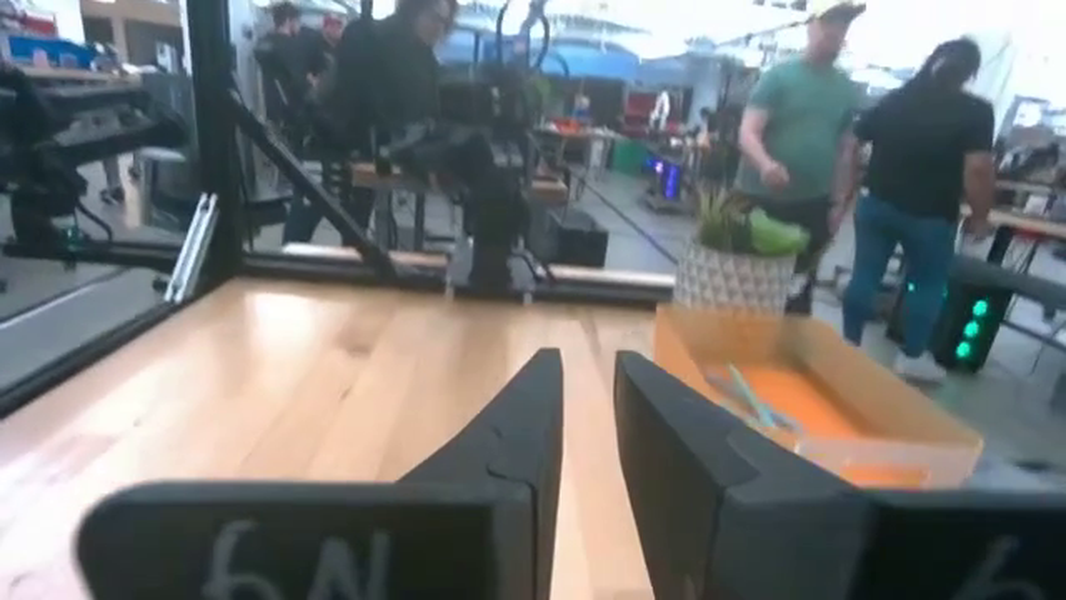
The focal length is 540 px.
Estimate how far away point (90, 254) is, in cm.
76.6
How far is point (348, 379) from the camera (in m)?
0.515
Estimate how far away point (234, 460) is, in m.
0.384
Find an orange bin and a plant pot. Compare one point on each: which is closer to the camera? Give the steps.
Orange bin: at (856, 407), depth ~ 52.4 cm
Plant pot: at (742, 282), depth ~ 62.4 cm
Comparison: 52.4 < 62.4
Closer: orange bin
